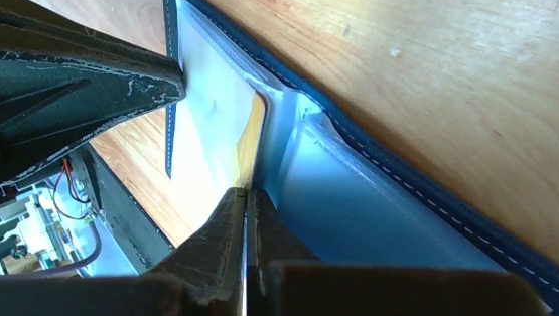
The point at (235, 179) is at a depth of 0.149m.
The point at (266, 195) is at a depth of 0.131m.
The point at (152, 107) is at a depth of 0.162m.
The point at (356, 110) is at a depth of 0.111m.
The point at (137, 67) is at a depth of 0.146m.
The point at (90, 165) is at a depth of 0.403m.
